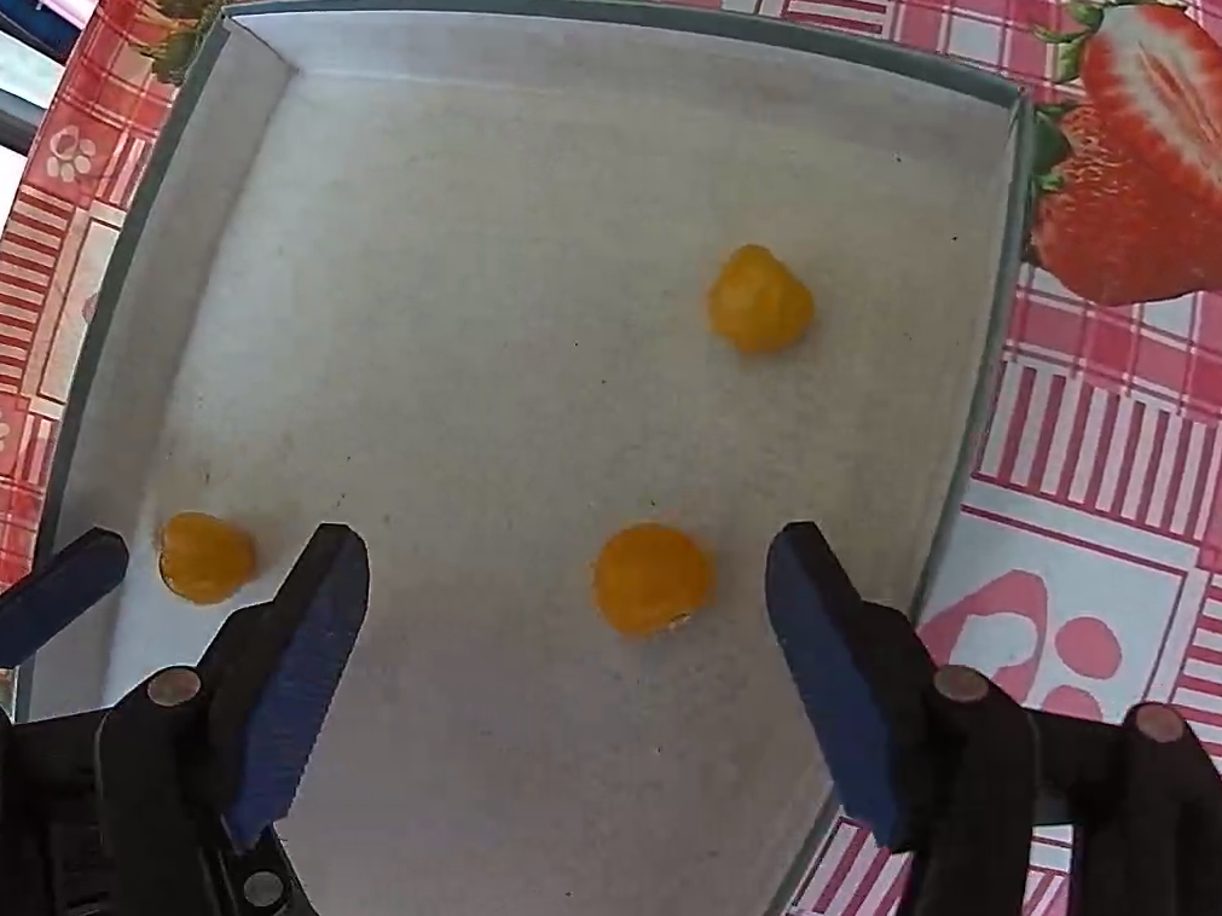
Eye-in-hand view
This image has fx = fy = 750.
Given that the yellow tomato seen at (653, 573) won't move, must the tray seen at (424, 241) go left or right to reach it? right
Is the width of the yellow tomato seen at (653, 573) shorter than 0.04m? yep
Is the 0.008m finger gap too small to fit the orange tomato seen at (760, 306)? yep
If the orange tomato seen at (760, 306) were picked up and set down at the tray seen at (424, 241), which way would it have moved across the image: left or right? left
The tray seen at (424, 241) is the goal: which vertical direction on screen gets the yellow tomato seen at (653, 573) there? up
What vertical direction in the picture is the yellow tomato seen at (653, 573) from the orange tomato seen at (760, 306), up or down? down
